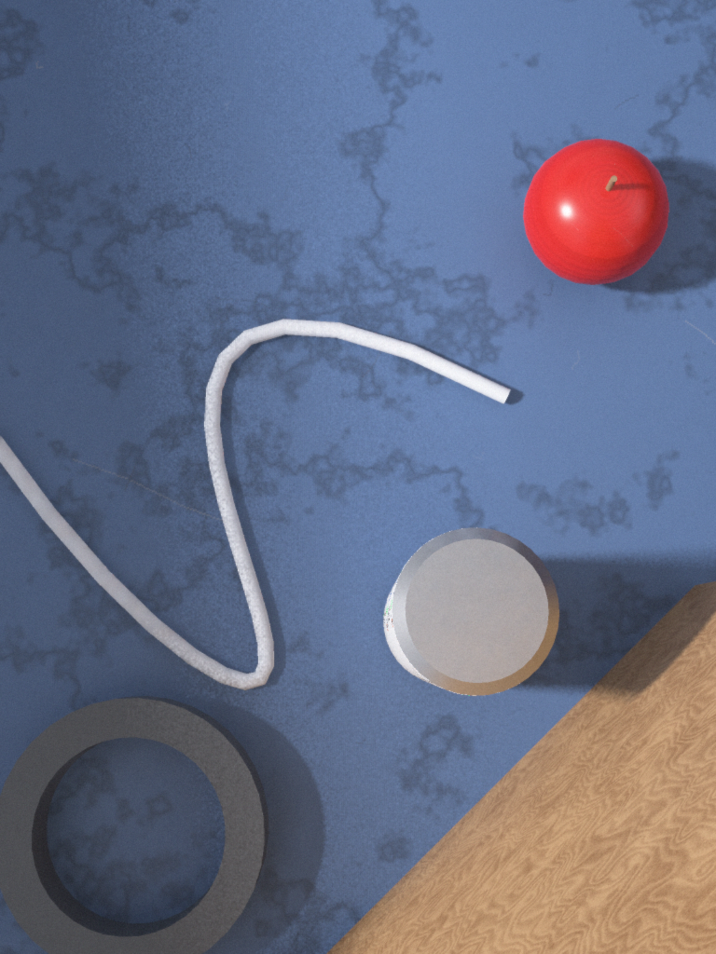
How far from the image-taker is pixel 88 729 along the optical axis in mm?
490

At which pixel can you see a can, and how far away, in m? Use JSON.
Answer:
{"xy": [473, 612], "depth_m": 0.387}

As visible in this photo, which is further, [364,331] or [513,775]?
[364,331]

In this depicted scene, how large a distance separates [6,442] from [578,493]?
24.6 centimetres

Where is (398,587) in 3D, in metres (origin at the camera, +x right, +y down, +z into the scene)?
(0.013, 0.035, 0.391)

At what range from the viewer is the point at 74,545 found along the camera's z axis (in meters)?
0.518

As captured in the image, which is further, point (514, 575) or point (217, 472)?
point (217, 472)

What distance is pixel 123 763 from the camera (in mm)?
512

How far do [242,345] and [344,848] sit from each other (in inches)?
8.45

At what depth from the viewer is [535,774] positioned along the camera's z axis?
461 millimetres

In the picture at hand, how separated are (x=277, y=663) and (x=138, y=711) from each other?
0.061 metres

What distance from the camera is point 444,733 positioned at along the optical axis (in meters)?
0.514

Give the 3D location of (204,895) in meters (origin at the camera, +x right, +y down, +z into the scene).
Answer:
(-0.060, 0.165, 0.488)

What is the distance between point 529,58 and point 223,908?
0.386 m

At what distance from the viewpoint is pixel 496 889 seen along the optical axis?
0.366 m

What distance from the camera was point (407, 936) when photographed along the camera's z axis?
40.8 cm

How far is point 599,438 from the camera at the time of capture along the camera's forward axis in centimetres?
53.1

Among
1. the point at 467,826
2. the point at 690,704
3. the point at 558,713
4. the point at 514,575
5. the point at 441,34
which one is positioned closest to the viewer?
the point at 690,704
